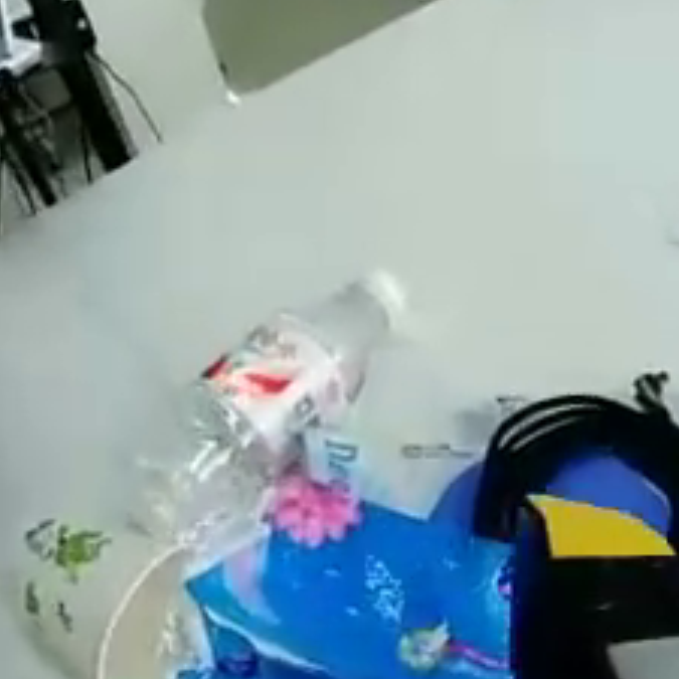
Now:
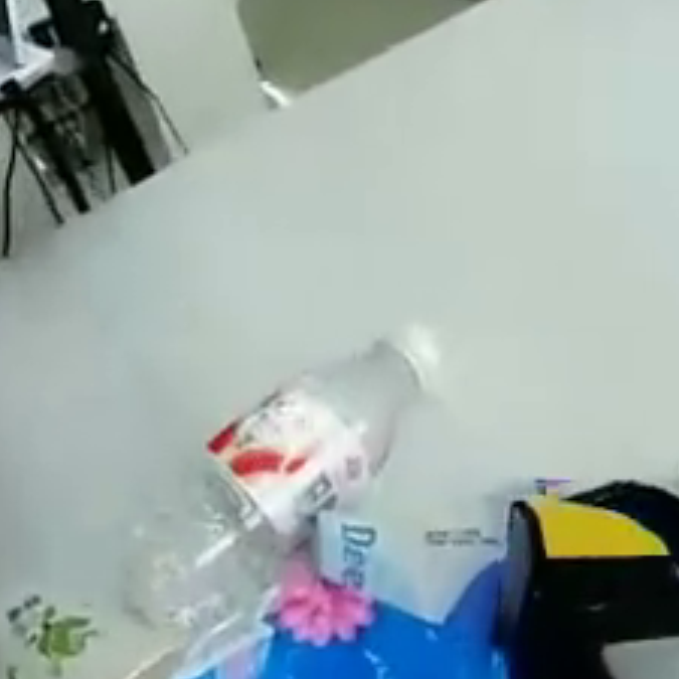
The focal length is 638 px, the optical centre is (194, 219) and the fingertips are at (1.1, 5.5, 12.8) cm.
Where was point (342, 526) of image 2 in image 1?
[326, 442]
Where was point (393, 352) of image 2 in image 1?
[364, 295]
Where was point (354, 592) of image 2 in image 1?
[342, 495]
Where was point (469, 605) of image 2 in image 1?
[448, 505]
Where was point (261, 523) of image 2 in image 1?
[253, 441]
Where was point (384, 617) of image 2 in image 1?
[371, 515]
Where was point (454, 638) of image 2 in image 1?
[437, 532]
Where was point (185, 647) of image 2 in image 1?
[191, 547]
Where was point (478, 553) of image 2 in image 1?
[450, 464]
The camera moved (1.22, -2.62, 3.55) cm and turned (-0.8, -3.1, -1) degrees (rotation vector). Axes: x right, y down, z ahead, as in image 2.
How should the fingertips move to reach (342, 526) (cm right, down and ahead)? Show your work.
Match in image 1: (326, 442)
Lens distortion: too large to triangulate
Depth by eye ≈ 22.8 cm
Right of the camera ≈ 5.9 cm
Down from the camera ≈ 12.2 cm
Offset = (right, down, depth) - fingertips = (5.9, 12.2, 22.8) - (1.1, 5.5, 12.8) = (4.8, 6.7, 10.0) cm
If I closed now, would that point be between the fingertips? no
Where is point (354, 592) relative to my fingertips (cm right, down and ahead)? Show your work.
Match in image 1: (342, 495)
Lens distortion: too large to triangulate
Depth by eye ≈ 19.2 cm
Right of the camera ≈ 5.6 cm
Down from the camera ≈ 13.2 cm
Offset = (right, down, depth) - fingertips = (5.6, 13.2, 19.2) - (1.1, 5.5, 12.8) = (4.5, 7.7, 6.4) cm
If I closed now, would that point be between the fingertips? no
